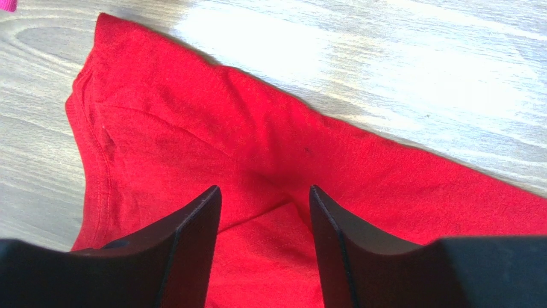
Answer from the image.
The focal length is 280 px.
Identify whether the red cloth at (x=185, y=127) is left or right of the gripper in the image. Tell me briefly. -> Left.
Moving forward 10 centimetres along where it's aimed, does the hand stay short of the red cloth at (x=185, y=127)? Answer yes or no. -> No
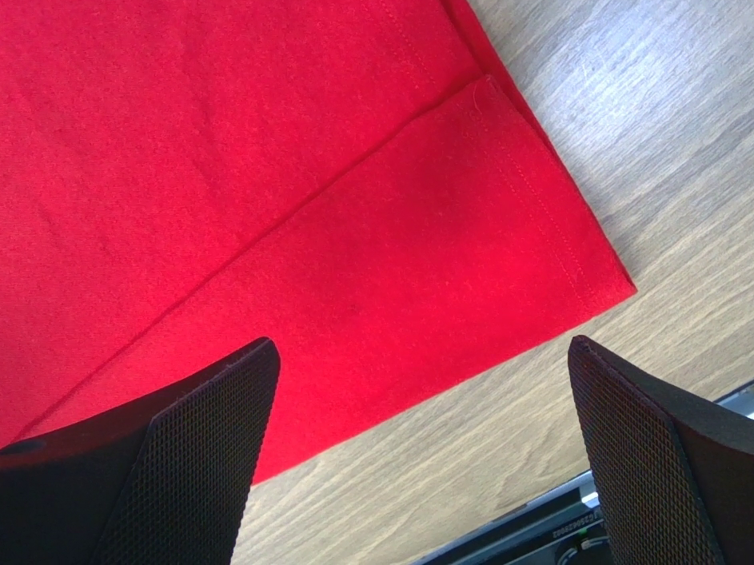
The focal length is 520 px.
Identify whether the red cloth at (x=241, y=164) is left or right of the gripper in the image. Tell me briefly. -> Left.
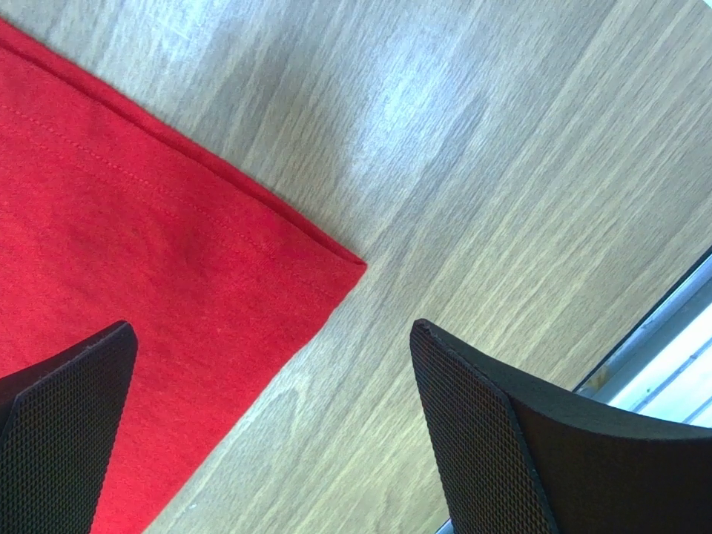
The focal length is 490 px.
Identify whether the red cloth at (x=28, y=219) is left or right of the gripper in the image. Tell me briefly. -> Left.
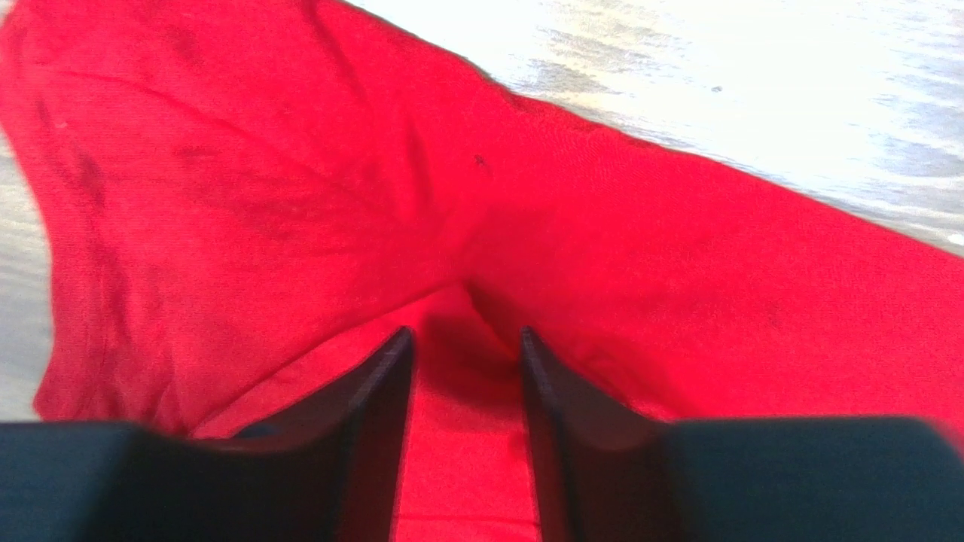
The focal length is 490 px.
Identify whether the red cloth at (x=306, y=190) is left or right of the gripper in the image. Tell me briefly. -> Left.
